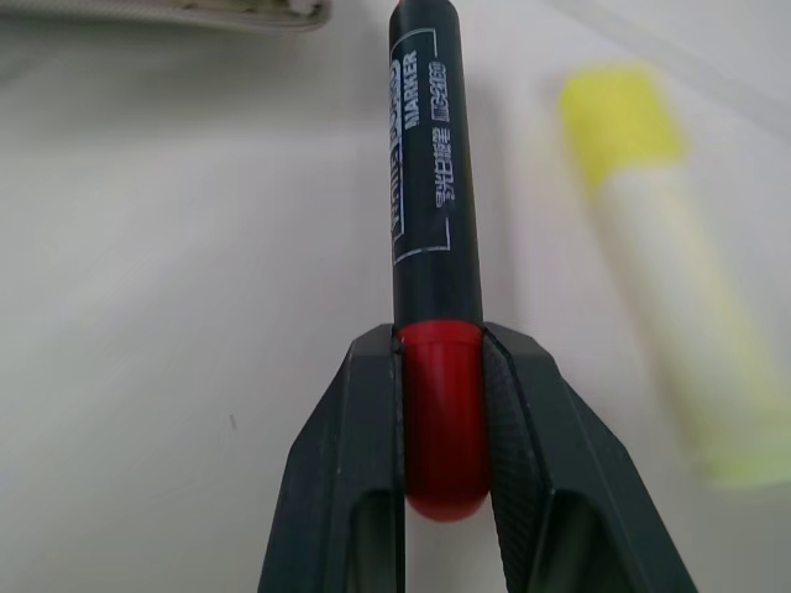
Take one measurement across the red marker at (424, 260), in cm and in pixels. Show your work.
True size ≈ 1.6 cm
Edge pixels: (393, 262), (477, 258)
Size in the image = √((477 − 393)² + (262 − 258)²) = 84 px
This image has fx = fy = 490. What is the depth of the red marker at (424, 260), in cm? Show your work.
Distance = focal length × true size ÷ size in the image = 490 × 1.6 ÷ 84 = 9.3 cm
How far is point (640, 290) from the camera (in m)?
0.115
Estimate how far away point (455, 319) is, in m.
0.088
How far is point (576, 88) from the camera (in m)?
0.133
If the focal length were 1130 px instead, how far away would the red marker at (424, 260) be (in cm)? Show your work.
Distance = focal length × true size ÷ size in the image = 1130 × 1.6 ÷ 84 = 21.5 cm
